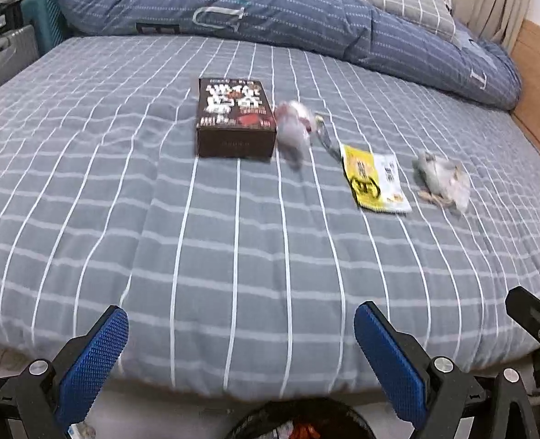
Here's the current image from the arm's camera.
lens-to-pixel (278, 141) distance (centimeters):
37.2
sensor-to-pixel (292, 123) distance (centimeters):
33.9
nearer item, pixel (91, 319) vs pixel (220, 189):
pixel (91, 319)
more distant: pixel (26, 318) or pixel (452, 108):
pixel (452, 108)
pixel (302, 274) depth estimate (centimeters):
24.3
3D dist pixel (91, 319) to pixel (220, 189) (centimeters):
18.0
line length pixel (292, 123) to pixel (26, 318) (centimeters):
36.7
